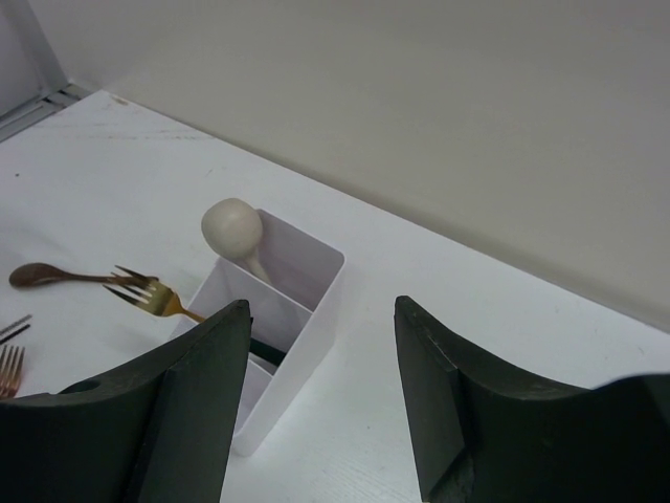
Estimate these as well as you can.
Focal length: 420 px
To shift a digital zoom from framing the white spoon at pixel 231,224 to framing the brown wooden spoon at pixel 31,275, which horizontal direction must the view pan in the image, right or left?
left

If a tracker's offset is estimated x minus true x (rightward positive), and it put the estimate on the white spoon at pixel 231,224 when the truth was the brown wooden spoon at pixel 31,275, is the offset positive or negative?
positive

